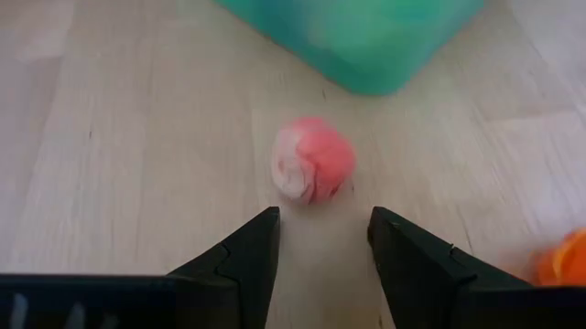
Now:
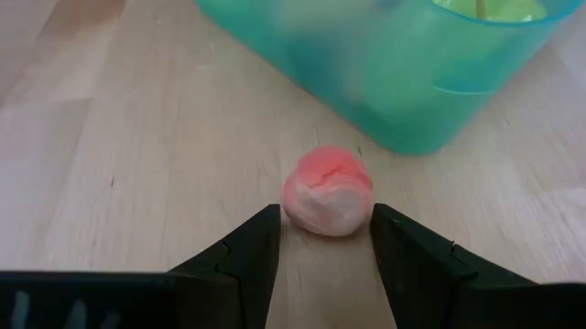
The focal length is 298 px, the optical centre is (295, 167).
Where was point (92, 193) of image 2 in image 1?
[71, 144]
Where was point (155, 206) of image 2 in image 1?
[134, 153]
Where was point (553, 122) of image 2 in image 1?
[500, 65]
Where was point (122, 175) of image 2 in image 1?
[100, 127]
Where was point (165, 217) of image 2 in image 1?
[144, 162]
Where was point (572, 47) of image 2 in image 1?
out of view
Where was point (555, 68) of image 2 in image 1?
[505, 16]
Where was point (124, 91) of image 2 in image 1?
[95, 49]
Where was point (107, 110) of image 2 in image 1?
[80, 67]
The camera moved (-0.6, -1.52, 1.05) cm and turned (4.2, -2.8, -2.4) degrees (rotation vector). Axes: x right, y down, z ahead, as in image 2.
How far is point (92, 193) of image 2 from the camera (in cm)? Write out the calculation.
Same point in image 1: (71, 144)
Lens distortion: small
Corrected for the turn = (71, 144) rotated by (-4.2, 2.8, 2.4) degrees = (94, 158)
Disparity in y = 158 - 193 = -35 px
Pixels from centre = 158 - 167 = -9 px
Depth = (focal length × move down - pixels from centre × move ahead) / disparity = (298 × (-1.52) - (-9) × 1.05) / (-35) = (-452.96 - (-9.45)) / (-35) = -443.51 / (-35) = 12.7 cm
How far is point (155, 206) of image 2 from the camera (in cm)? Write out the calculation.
Same point in image 1: (134, 153)
Lens distortion: small
Corrected for the turn = (134, 153) rotated by (-4.2, 2.8, 2.4) degrees = (153, 169)
Disparity in y = 169 - 206 = -37 px
Pixels from centre = 169 - 167 = 2 px
Depth = (focal length × move down - pixels from centre × move ahead) / disparity = (298 × (-1.52) - 2 × 1.05) / (-37) = (-452.96 - 2.1) / (-37) = -455.06 / (-37) = 12.3 cm
